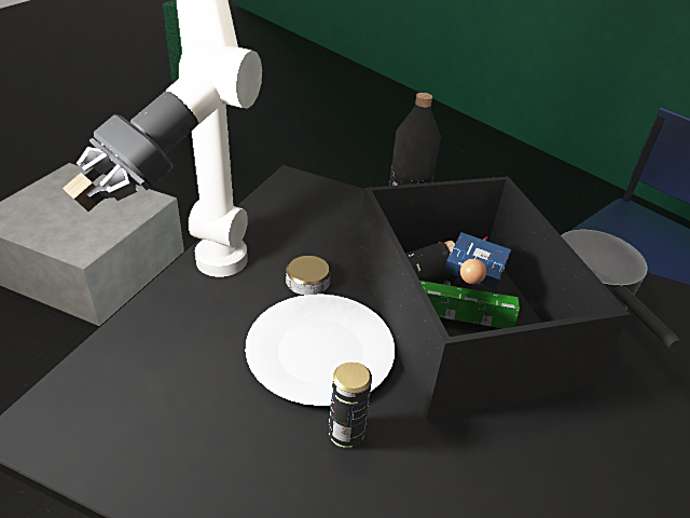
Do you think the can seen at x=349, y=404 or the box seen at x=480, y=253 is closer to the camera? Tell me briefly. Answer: Pretty sure it's the can.
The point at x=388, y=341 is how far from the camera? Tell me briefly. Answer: 38.9 in, roughly.
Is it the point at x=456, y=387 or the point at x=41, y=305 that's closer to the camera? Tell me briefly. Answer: Pretty sure it's the point at x=456, y=387.
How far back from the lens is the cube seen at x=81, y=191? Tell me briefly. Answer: Maybe 27.8 in.
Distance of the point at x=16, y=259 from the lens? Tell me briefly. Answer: 86.3 in or so.
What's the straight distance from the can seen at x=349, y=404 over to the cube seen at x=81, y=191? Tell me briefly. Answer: About 16.9 in.
